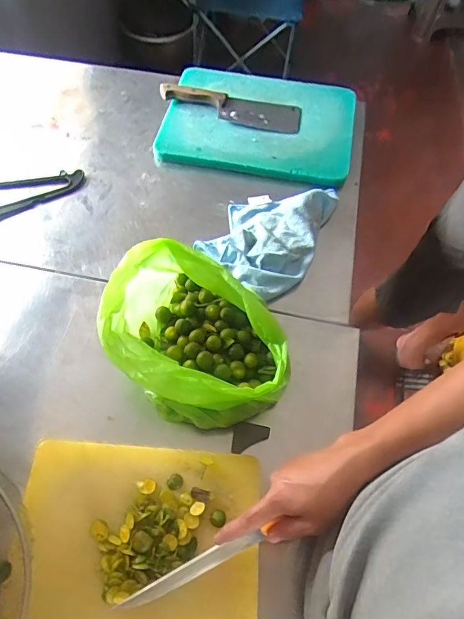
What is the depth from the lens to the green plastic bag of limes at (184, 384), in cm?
59.4
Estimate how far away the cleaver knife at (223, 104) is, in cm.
90.5
